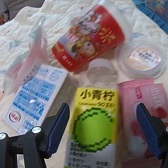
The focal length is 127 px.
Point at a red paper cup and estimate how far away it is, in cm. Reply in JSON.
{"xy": [89, 40], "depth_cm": 17.2}
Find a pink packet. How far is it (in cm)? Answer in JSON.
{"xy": [145, 95], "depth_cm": 16.3}
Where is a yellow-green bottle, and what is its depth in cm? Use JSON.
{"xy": [93, 128], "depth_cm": 12.2}
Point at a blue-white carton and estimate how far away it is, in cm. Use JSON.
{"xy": [34, 97], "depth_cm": 14.6}
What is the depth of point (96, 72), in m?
0.178
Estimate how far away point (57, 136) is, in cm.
7.9
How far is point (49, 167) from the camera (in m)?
0.128
